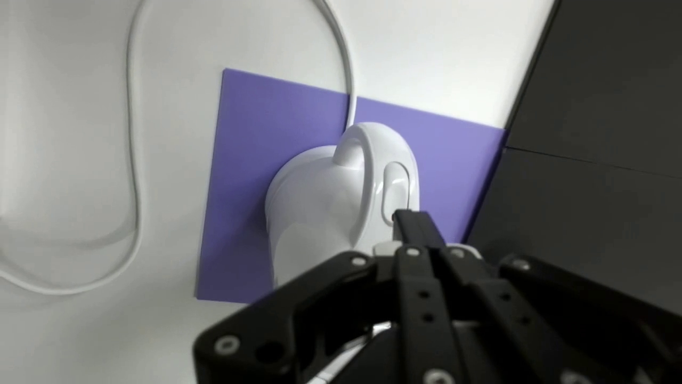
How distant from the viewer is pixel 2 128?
13.09 inches

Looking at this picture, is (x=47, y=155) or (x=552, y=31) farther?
(x=552, y=31)

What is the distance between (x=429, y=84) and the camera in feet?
1.252

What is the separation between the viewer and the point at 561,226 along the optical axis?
1.575 feet

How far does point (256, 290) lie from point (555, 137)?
37.4cm

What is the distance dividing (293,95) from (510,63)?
0.216 m

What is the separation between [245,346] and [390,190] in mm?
157

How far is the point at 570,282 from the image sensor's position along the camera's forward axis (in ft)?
0.366

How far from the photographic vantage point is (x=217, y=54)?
0.339 metres

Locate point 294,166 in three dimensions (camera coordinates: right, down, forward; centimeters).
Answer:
(-4.7, -2.7, 37.7)

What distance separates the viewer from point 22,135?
1.118ft

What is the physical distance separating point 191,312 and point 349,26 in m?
0.351

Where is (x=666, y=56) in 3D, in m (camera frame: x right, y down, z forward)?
(0.337, -0.143, 0.407)

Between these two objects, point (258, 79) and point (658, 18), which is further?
point (658, 18)

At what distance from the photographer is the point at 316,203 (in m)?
0.284

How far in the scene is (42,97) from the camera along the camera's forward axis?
0.331 meters

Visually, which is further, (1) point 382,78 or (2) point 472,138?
(2) point 472,138

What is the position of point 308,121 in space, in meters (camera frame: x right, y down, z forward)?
(-0.033, -0.070, 0.377)

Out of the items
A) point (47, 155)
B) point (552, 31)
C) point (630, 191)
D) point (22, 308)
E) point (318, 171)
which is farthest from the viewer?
point (630, 191)

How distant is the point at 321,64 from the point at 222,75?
89 mm

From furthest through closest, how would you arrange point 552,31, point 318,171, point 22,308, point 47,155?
point 22,308
point 552,31
point 47,155
point 318,171

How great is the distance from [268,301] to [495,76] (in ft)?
1.202

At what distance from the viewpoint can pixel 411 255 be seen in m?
0.126
